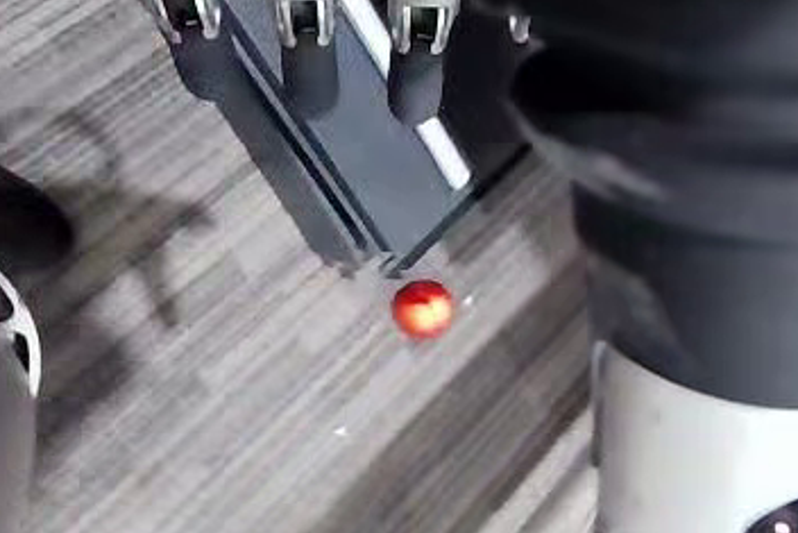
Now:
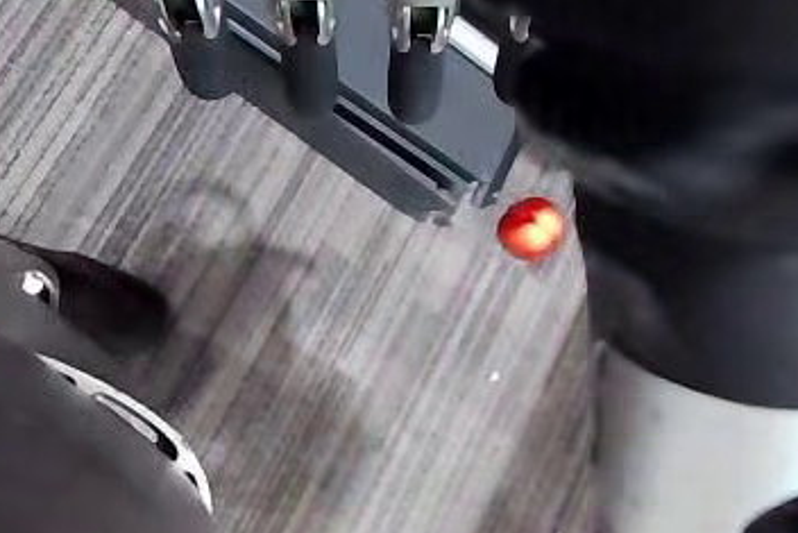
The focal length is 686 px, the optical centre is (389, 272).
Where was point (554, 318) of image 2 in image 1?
[411, 396]
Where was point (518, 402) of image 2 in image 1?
[353, 461]
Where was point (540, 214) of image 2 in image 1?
[435, 299]
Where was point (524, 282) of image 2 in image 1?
[399, 353]
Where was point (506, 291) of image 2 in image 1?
[380, 356]
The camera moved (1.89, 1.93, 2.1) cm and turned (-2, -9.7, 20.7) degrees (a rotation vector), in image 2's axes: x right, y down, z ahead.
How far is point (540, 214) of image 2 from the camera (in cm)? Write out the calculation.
Same point in image 1: (435, 299)
Lens distortion: small
Corrected for the turn = (435, 299) rotated by (2, 9.7, -20.7) degrees = (554, 236)
Disparity in y = 236 - 214 = 22 px
Pixels from centre = 236 - 272 = -36 px
Depth = (focal length * move down - pixels from centre * move ahead) / disparity = (686 * 1.93 - (-36) * 2.1) / 22 = (1323.98 - (-75.6)) / 22 = 1399.58 / 22 = 63.6 cm
